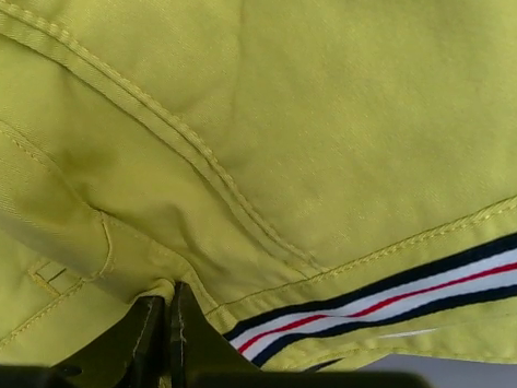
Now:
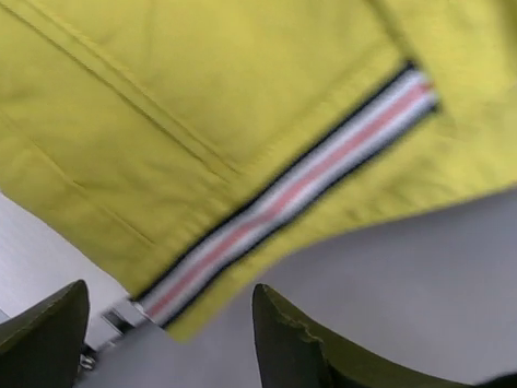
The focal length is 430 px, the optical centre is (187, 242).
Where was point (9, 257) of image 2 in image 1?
hidden
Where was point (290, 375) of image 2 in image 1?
on the gripper
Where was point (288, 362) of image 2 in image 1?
on the gripper
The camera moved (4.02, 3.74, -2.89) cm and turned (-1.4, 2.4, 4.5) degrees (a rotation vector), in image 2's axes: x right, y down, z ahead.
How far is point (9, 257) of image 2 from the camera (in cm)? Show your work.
In image 1: hidden, so can't triangulate
Depth by eye ≈ 20.1 cm
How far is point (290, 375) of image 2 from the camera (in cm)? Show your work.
In image 1: it moves with the camera, so can't triangulate
Depth by eye ≈ 9.9 cm
